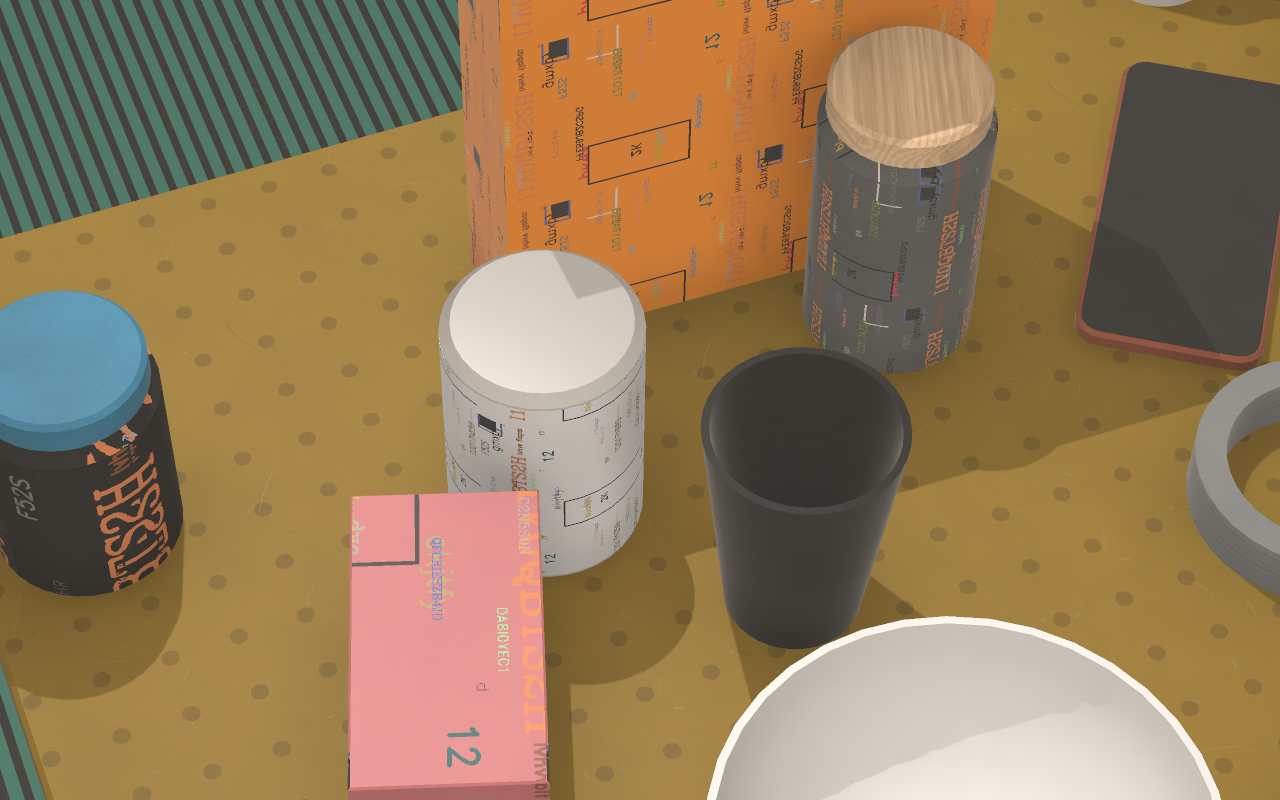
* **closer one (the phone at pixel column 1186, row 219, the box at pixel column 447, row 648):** the box
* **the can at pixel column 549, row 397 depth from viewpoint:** 1108 mm
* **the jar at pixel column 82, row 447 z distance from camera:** 1117 mm
